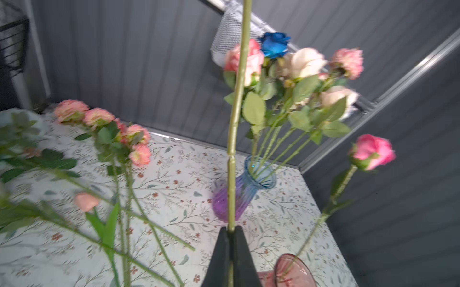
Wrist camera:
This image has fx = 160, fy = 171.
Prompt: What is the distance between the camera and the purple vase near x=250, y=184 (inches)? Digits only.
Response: 16.5

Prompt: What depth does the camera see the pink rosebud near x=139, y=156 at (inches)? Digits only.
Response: 19.0

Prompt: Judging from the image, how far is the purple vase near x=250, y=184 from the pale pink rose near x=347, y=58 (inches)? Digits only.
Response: 14.3

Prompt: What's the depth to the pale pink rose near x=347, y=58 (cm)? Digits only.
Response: 37.3

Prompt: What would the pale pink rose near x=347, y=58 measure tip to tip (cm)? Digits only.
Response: 7.4

